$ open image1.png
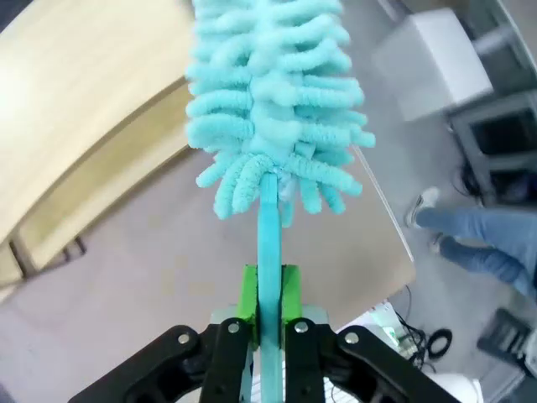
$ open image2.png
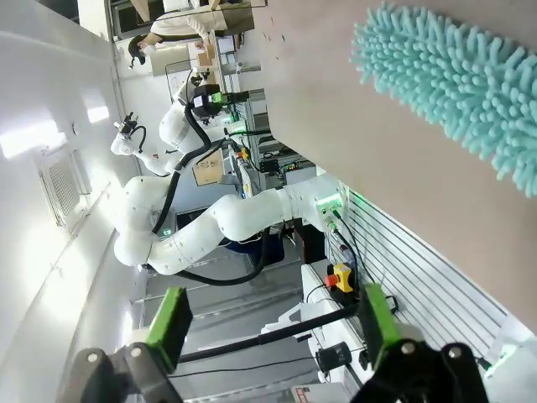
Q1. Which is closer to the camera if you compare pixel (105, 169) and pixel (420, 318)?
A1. Pixel (420, 318) is in front.

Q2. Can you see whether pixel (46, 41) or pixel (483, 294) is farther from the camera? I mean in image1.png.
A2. That's pixel (483, 294).

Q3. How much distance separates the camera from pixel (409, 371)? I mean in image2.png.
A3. It's roughly 81 mm from the lens.

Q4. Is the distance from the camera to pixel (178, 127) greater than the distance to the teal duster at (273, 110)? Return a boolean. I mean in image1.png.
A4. True

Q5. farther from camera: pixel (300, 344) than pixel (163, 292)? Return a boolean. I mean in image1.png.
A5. False

